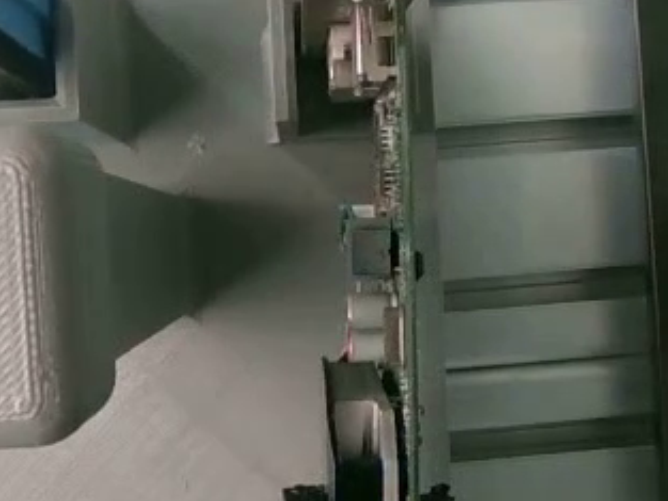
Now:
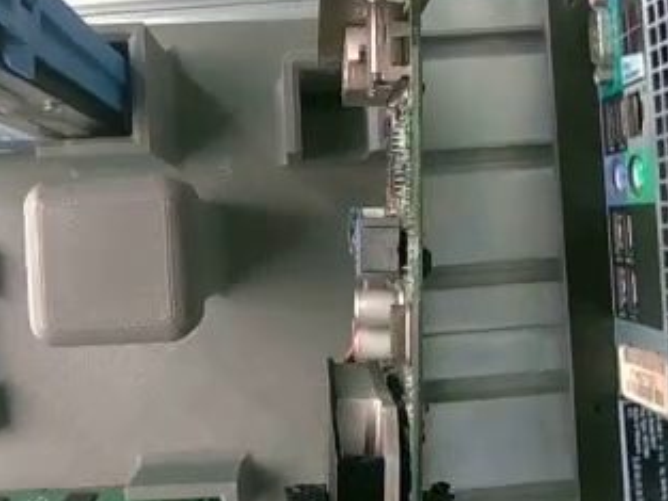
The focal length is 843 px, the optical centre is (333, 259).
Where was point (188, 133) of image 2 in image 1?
[146, 100]
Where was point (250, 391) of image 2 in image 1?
[230, 445]
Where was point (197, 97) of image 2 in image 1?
[157, 51]
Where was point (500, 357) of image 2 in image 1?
[562, 398]
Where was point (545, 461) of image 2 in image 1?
out of view
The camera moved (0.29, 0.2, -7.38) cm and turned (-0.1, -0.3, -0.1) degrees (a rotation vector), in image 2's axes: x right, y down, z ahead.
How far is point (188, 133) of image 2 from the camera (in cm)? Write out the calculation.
In image 1: (146, 100)
Lens distortion: small
With the camera's turn undone = (146, 100) rotated by (0.1, 0.3, 0.1) degrees = (151, 98)
Shift in x = 151 - 188 = -37 px
Pixels from centre = 151 - 333 = -182 px
Depth = (focal length * move right - pixels from centre * move ahead) / shift = (843 * 0.29 - (-182) * (-7.38)) / (-37) = (244.47 - 1343.16) / (-37) = -1098.69 / (-37) = 29.7 cm
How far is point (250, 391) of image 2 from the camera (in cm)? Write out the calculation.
In image 1: (230, 445)
Lens distortion: small
With the camera's turn undone = (230, 445) rotated by (0.1, 0.3, 0.1) degrees = (234, 443)
Shift in y = 443 - 391 = 52 px
Pixels from centre = 443 - 259 = 184 px
Depth = (focal length * move down - pixels from centre * move ahead) / shift = (843 * 0.2 - 184 * (-7.38)) / 52 = (168.6 - (-1357.92)) / 52 = 1526.52 / 52 = 29.4 cm
